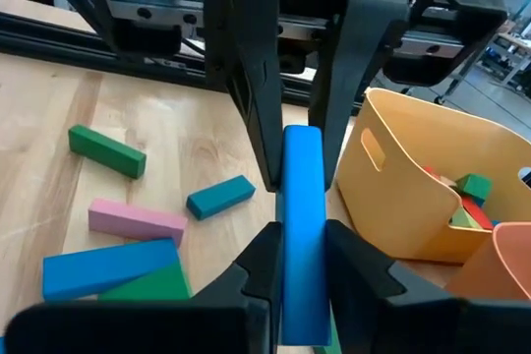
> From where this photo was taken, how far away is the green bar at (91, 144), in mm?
301 mm
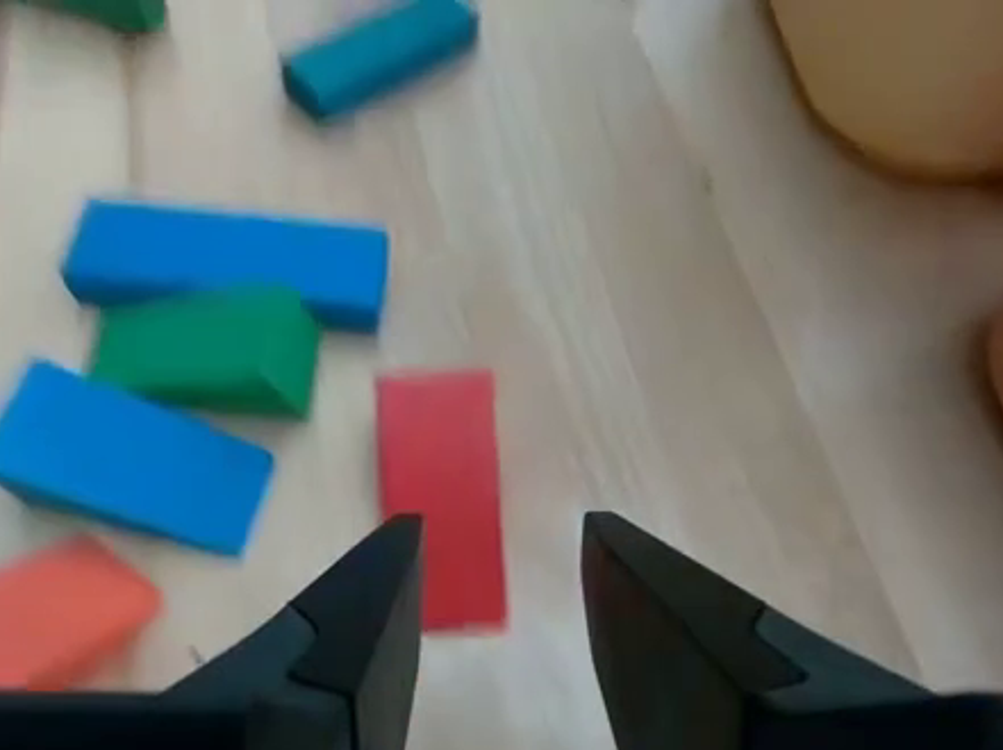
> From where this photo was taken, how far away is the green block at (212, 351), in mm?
194 mm
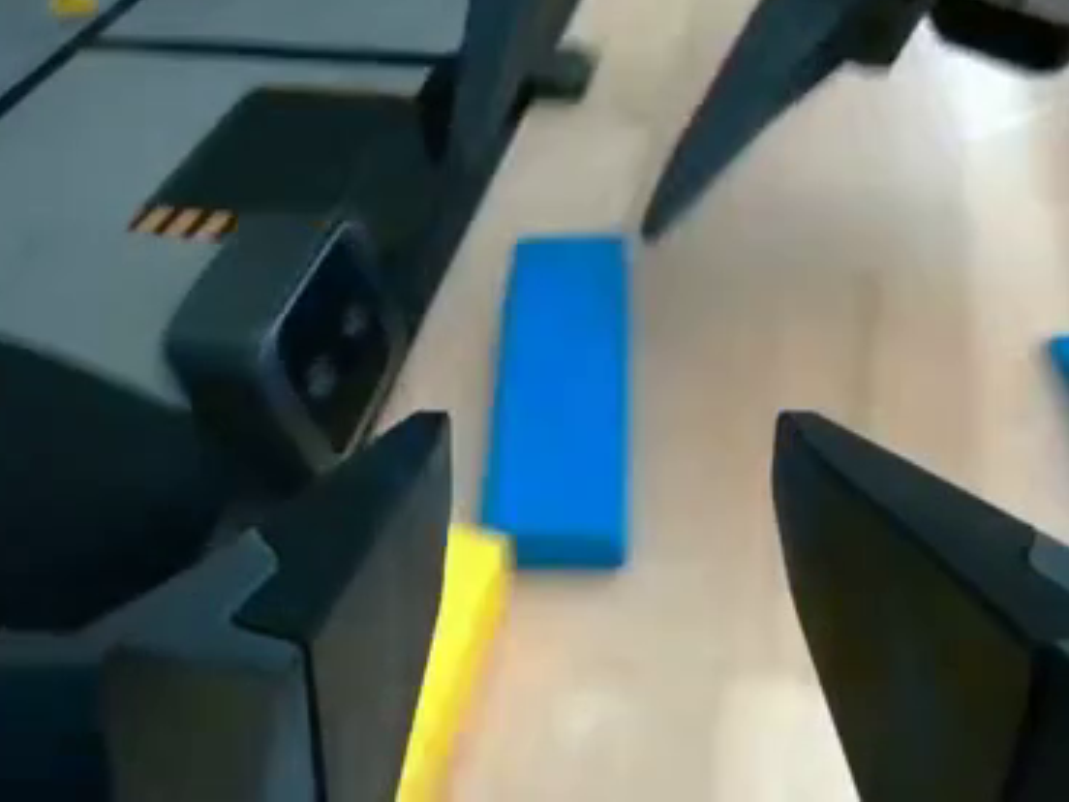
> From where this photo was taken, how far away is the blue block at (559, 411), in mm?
210 mm
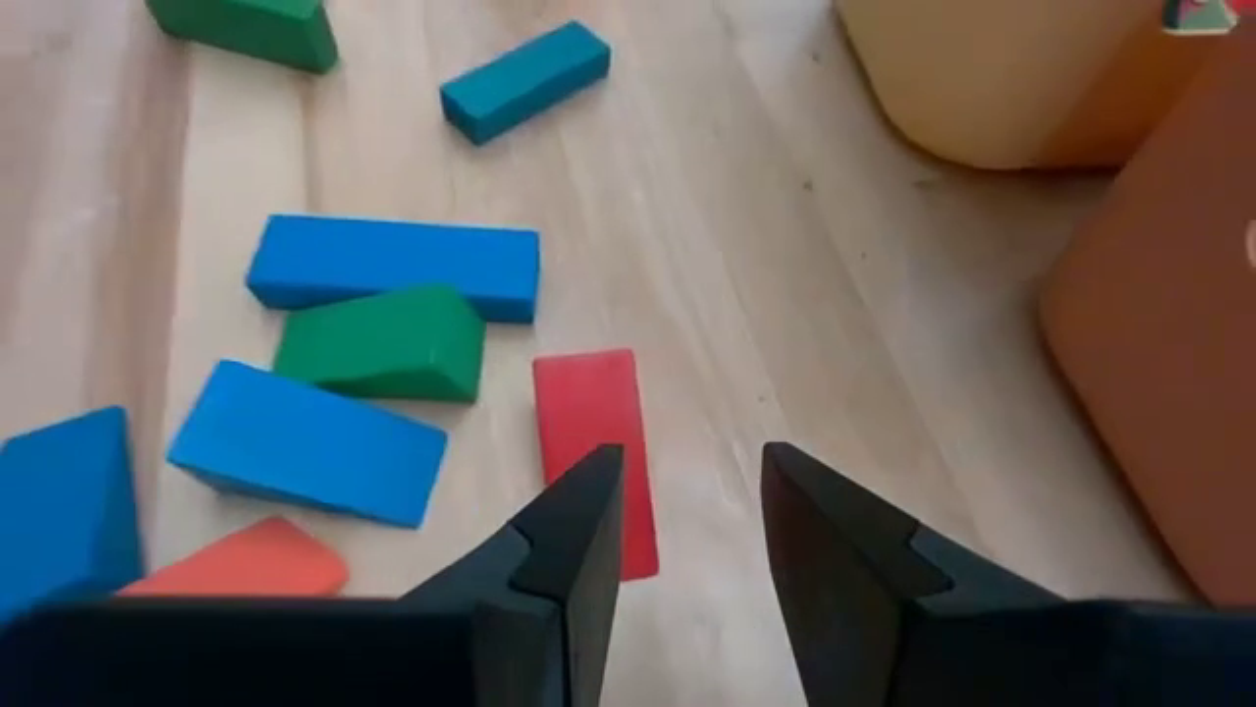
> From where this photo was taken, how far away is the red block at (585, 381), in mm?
181 mm
